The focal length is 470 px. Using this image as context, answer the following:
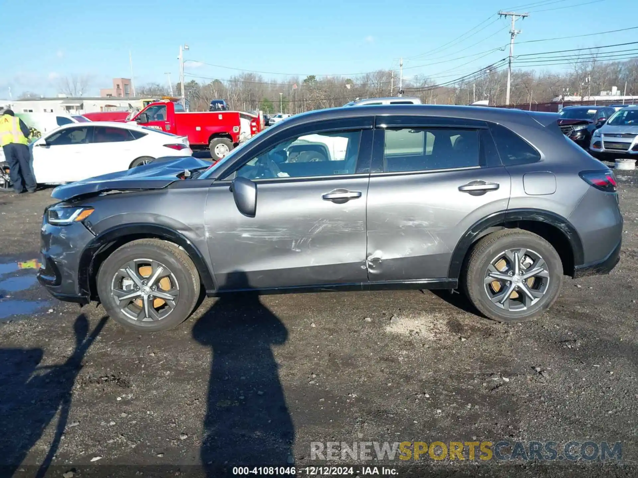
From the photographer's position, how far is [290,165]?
3.90 metres

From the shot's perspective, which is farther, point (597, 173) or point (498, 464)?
point (597, 173)

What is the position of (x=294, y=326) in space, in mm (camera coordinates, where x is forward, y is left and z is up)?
(4129, 212, -772)

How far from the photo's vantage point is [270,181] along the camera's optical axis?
3.81m

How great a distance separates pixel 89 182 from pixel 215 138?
46.3ft

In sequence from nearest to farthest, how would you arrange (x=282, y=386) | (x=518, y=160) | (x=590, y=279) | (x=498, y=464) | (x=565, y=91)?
1. (x=498, y=464)
2. (x=282, y=386)
3. (x=518, y=160)
4. (x=590, y=279)
5. (x=565, y=91)

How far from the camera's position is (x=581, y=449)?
8.46 feet

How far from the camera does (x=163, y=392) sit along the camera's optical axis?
10.5 feet

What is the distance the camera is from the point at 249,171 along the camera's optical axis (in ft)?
12.7

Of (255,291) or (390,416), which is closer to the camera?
(390,416)

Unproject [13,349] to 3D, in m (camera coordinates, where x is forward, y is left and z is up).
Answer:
(3.82, 2.49, -0.90)

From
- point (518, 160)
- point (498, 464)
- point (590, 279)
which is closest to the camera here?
point (498, 464)

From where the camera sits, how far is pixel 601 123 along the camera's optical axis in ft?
58.2

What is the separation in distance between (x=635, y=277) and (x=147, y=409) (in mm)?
5041

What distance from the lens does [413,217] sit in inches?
149

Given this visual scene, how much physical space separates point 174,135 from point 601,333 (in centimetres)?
1039

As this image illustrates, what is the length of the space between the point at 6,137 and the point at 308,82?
234ft

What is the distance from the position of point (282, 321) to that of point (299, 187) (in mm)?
1263

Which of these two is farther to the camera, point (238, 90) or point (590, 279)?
point (238, 90)

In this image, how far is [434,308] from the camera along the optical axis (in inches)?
175

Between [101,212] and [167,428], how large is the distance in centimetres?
186

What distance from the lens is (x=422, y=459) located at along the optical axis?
101 inches

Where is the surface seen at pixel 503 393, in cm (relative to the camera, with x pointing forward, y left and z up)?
(311, -122, -102)
